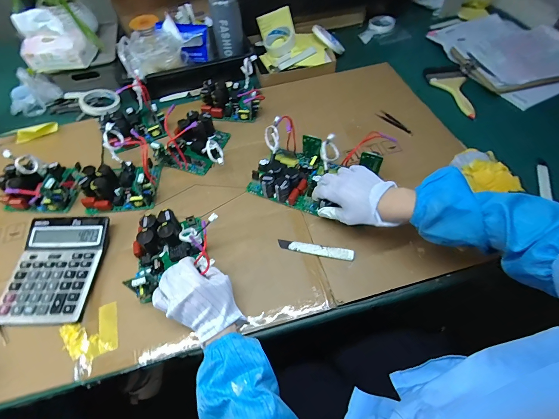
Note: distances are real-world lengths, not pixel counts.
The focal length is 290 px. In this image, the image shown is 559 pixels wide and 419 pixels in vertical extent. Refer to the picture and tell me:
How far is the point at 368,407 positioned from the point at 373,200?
345 mm

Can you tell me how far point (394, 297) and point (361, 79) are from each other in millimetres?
514

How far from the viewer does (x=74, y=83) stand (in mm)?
810

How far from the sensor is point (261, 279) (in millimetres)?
523

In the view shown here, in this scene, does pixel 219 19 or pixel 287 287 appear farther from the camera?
pixel 219 19

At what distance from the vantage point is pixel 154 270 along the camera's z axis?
1.631ft

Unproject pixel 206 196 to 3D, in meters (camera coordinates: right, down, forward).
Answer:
(-0.152, -0.028, 0.612)

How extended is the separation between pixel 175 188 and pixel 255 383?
41.2cm

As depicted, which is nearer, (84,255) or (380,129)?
(84,255)

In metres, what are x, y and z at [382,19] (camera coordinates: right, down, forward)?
(0.358, -0.660, 1.019)

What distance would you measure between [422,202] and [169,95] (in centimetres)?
72.6

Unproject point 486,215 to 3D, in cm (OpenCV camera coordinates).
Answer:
(27.5, 0.8, 39.0)

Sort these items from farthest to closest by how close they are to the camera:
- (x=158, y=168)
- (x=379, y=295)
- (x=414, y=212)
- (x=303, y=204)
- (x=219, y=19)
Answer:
(x=219, y=19), (x=158, y=168), (x=303, y=204), (x=379, y=295), (x=414, y=212)

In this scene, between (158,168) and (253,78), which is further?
(253,78)

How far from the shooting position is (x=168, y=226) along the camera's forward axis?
1.655 feet

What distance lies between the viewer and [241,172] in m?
0.633

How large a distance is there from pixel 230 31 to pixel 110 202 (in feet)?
1.745

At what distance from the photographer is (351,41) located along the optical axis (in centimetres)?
99.3

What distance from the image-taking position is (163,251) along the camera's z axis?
1.720 feet

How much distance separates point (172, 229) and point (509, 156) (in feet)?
2.495

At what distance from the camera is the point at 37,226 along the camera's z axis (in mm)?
546

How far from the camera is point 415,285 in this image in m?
0.494

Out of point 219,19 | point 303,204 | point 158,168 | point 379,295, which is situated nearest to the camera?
point 379,295
